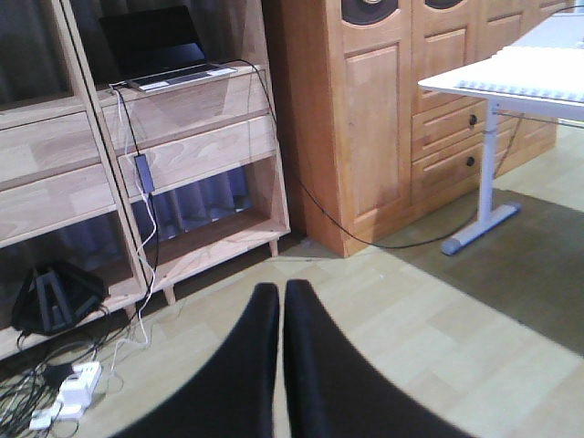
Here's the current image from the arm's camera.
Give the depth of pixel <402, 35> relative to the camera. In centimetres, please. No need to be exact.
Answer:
161 cm
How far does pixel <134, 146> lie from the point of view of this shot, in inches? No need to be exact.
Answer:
55 in
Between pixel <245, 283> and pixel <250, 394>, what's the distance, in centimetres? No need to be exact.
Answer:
170 cm
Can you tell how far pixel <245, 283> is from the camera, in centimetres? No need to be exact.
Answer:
174 cm
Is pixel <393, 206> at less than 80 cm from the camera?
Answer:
No
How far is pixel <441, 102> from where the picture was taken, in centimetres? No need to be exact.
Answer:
186 cm
